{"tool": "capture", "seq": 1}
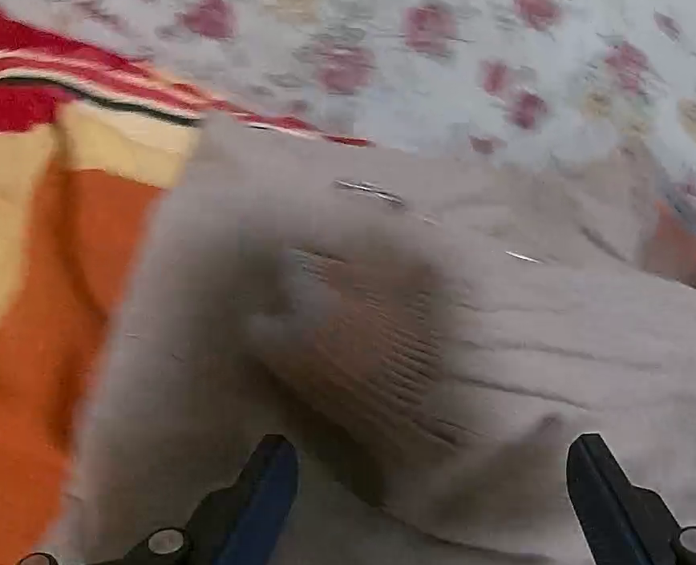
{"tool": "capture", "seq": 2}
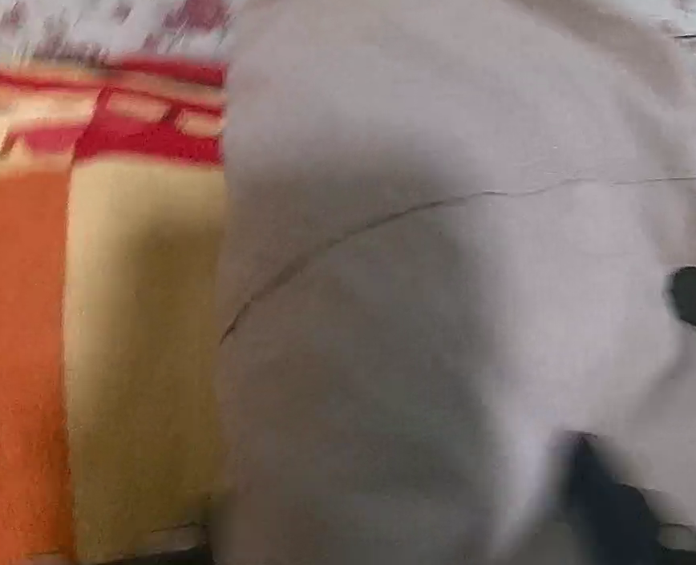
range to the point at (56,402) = 12.1 centimeters
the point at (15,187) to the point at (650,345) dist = 22.9 centimeters
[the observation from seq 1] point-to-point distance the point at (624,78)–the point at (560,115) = 4.5 centimeters
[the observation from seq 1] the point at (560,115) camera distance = 23.2 centimeters
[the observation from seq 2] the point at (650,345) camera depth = 11.3 centimeters
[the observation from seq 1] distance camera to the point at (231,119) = 20.8 centimeters
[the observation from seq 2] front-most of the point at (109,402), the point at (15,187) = The point at (109,402)
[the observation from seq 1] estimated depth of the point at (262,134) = 20.7 centimeters
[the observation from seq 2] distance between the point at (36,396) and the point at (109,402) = 2.4 centimeters
